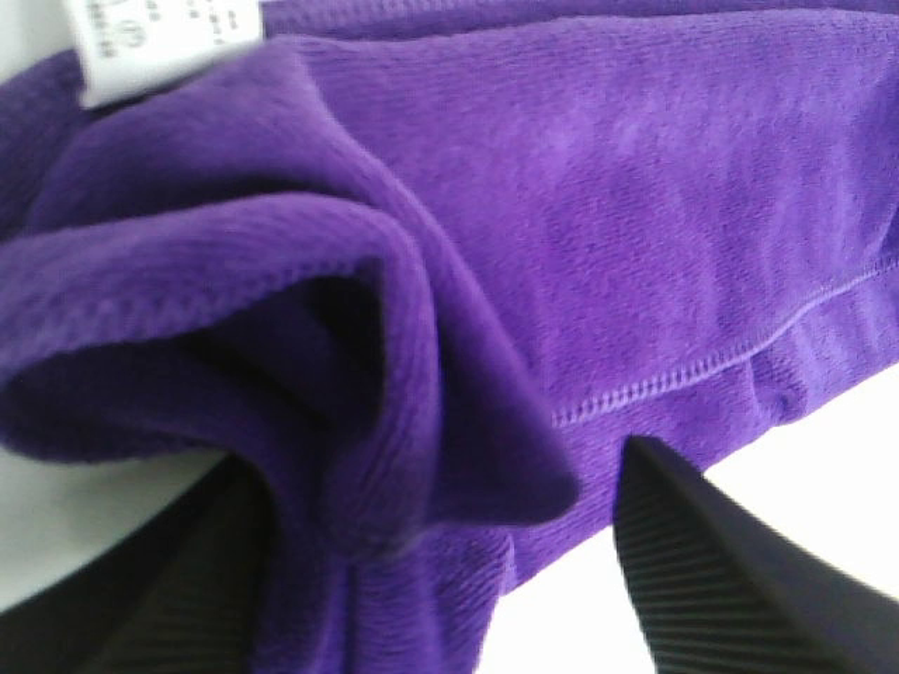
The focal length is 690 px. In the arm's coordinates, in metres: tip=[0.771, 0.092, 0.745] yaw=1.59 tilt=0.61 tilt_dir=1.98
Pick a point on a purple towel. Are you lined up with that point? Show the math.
Purple towel: pixel (408, 364)
Where the gripper would land if it went straight down: (427, 476)
Gap right in the picture ≈ -0.021 m
Gap up in the picture ≈ 0.029 m
Picture right, in the arm's axes = (cos(yaw), sin(yaw)) = (cos(1.59), sin(1.59)) = (-0.019, 1.000)
Picture up, in the arm's axes = (-sin(yaw), cos(yaw)) = (-1.000, -0.019)
Move = gap right × picture right + gap up × picture up = -0.021 × (-0.019, 1.000) + 0.029 × (-1.000, -0.019) = (-0.029, -0.022) m
Target = tip + move = (0.771, 0.092) + (-0.029, -0.022) = (0.742, 0.070) m
Distance to move = √((-0.029)² + (-0.022)²) = 0.036 m
Lined up (within 0.02 m)? 0.036 ≥ 0.02, so no
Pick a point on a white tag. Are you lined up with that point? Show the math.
White tag: pixel (138, 45)
Where the gripper would land if it went straight down: (427, 476)
Gap right in the picture ≈ -0.046 m
Gap up in the picture ≈ 0.069 m
Picture right, in the arm's axes = (cos(yaw), sin(yaw)) = (cos(1.59), sin(1.59)) = (-0.019, 1.000)
Picture up, in the arm's axes = (-sin(yaw), cos(yaw)) = (-1.000, -0.019)
Move = gap right × picture right + gap up × picture up = -0.046 × (-0.019, 1.000) + 0.069 × (-1.000, -0.019) = (-0.068, -0.047) m
Target = tip + move = (0.771, 0.092) + (-0.068, -0.047) = (0.703, 0.045) m
Distance to move = √((-0.068)² + (-0.047)²) = 0.083 m
Lined up (within 0.02 m)? 0.083 ≥ 0.02, so no
